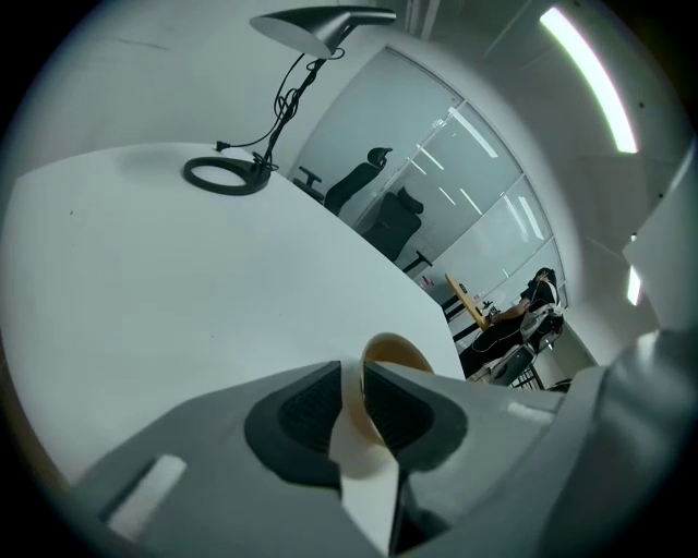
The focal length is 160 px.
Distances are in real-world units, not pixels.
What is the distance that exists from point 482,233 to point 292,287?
2.325 metres

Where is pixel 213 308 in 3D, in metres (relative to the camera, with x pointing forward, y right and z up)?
(0.114, -0.116, -0.024)

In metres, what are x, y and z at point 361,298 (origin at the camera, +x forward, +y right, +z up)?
(0.268, 0.018, -0.030)

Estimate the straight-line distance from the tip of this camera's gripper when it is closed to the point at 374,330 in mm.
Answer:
127

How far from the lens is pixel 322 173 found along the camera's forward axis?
5.640 feet

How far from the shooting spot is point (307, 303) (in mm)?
188

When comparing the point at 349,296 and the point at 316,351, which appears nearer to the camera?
the point at 316,351

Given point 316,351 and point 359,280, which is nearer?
point 316,351

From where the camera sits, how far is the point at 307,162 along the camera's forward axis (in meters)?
1.673

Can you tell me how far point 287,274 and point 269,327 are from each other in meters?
0.078

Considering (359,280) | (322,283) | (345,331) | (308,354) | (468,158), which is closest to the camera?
(308,354)

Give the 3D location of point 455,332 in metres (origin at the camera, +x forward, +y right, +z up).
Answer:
(2.420, 1.752, -0.888)

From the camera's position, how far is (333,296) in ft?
0.737

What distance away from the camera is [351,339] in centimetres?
19.3

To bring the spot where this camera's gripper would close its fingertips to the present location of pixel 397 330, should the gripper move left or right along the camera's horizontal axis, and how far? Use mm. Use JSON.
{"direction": "right", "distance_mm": 72}

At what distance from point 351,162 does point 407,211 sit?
32.91 inches

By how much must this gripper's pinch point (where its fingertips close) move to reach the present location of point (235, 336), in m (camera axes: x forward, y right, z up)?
(0.004, -0.102, 0.008)

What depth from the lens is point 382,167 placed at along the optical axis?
3.788 feet

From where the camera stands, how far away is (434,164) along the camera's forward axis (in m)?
1.447

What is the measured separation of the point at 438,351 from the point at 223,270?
39.8 centimetres

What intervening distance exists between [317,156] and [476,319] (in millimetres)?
2408

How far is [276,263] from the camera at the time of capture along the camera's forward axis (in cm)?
19.8

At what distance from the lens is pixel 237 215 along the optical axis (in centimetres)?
20.4

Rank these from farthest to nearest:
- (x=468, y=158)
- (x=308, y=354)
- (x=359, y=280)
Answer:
(x=468, y=158)
(x=359, y=280)
(x=308, y=354)

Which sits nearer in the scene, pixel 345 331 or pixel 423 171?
pixel 345 331

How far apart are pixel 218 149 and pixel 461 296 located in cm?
187.8

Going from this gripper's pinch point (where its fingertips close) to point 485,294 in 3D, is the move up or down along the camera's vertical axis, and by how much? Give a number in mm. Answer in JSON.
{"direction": "down", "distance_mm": 166}
